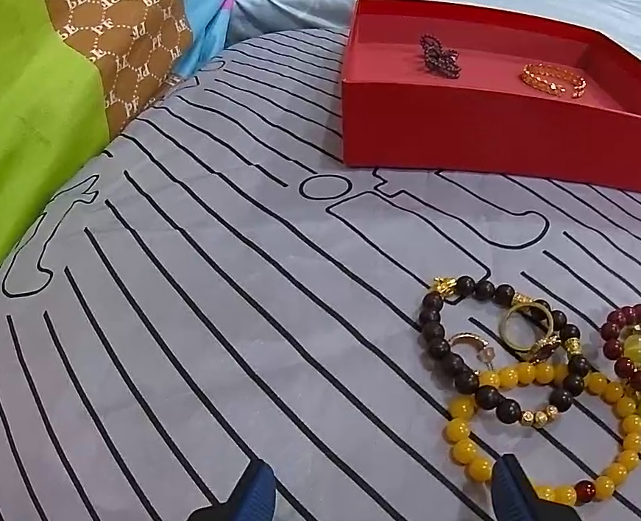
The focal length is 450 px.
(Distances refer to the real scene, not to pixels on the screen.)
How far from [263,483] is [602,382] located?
0.120 metres

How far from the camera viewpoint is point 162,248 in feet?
0.655

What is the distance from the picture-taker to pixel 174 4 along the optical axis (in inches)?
13.53

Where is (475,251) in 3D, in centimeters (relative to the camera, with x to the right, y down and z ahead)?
(6.6, -0.5, 18.7)

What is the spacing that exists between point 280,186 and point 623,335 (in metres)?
0.172

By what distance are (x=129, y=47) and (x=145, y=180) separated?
0.138 m

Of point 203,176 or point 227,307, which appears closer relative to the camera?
point 227,307

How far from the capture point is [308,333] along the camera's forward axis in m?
0.162

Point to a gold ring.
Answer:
(522, 327)

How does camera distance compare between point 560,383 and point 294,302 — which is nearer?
point 560,383

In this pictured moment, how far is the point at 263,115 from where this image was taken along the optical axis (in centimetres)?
28.8

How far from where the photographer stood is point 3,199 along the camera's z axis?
0.224 metres

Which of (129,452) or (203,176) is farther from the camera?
(203,176)

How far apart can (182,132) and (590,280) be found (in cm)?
25.0

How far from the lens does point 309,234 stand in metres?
0.199

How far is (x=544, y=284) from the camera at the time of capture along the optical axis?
0.173 meters

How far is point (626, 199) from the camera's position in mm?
217

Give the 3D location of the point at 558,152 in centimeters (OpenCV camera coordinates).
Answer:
(12.2, -6.2, 21.2)
